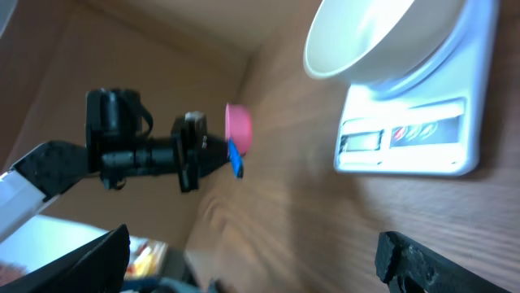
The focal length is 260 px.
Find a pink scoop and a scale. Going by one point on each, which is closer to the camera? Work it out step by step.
Pink scoop: at (239, 123), depth ~ 35.2 cm
Scale: at (409, 133), depth ~ 24.7 cm
Depths: 24.7 < 35.2
Answer: scale
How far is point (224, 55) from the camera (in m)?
1.014
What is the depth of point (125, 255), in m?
0.092
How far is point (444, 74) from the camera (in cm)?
23.1
